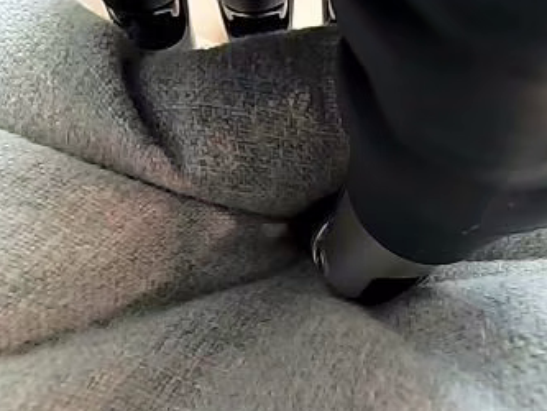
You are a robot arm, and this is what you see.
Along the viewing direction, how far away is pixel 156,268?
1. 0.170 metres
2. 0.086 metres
2
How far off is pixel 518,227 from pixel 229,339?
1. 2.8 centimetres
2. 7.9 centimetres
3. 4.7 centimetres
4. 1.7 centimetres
3
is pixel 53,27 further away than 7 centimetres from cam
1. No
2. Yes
2
